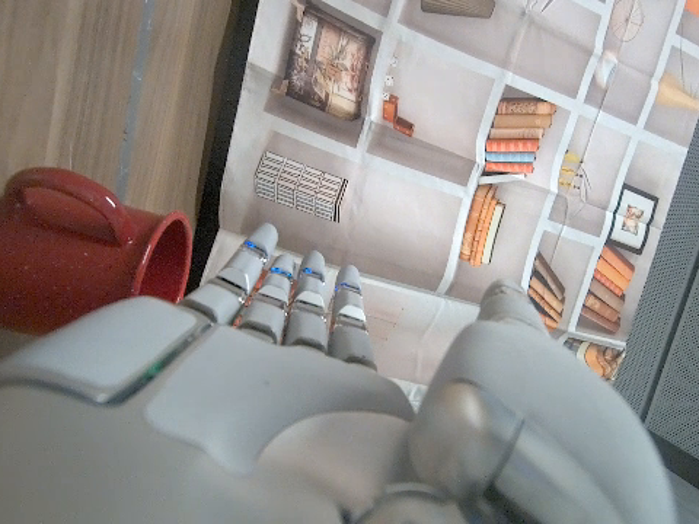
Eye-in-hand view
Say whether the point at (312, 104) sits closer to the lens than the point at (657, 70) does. yes
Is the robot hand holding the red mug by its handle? no, it isn't
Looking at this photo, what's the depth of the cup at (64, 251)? approx. 16.8 cm
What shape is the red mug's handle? It is a curved loop.
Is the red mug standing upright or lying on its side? lying on its side
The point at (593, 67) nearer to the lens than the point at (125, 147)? no
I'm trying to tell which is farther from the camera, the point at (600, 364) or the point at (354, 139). the point at (600, 364)
